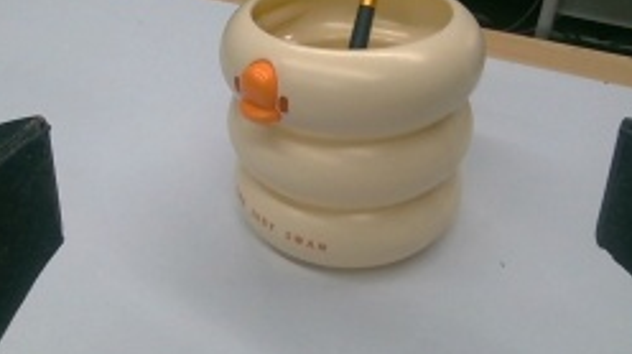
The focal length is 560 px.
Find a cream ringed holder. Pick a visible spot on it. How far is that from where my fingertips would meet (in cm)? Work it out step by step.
Where the fingertips would meet: pixel (325, 154), depth: about 11.2 cm
Cream ringed holder: pixel (352, 133), depth: about 18.9 cm
Forward = object depth - fingertip depth = 18.9 - 11.2 = 7.7 cm
Right of the fingertips: about 1.5 cm
Down from the fingertips: about -0.2 cm
Total distance = sqrt(forward^2 + right^2 + down^2) = sqrt(7.7^2 + 1.5^2 + (-0.2)^2) = 7.8 cm
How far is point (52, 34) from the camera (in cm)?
45.6
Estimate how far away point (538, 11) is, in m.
1.747
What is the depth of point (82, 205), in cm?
27.5
